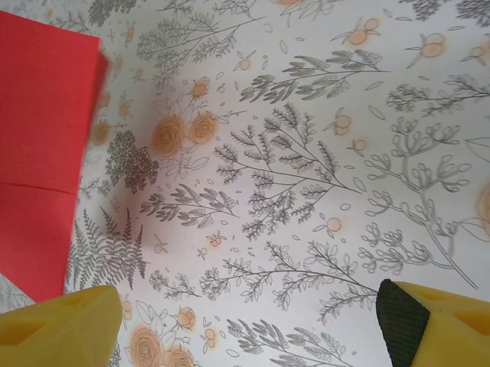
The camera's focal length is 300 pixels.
The gripper's vertical error to the red paper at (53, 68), expressed in its own frame, is 5.9 centimeters up.
The red paper has a depth from the camera of 17.7 centimeters.
To be in line with the red paper, the fingertips should slide 11.6 centimeters to the left.
